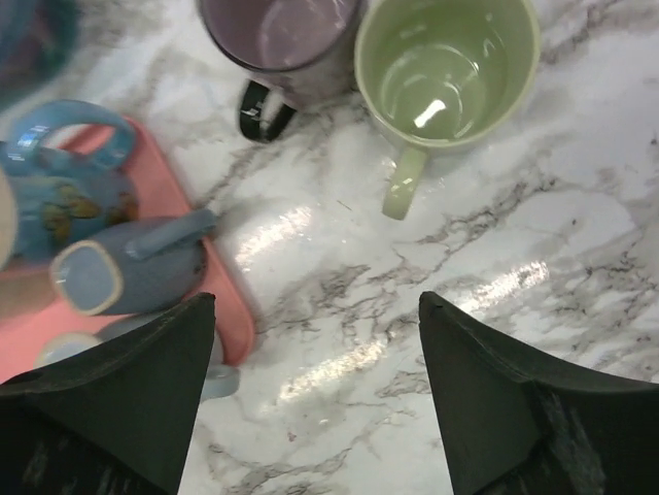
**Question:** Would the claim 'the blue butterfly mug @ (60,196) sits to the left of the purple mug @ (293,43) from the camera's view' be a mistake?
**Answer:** no

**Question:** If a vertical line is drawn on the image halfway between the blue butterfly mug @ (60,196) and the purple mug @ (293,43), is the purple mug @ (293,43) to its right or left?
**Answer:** right

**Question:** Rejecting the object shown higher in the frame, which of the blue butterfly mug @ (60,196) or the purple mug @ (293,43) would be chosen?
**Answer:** the blue butterfly mug

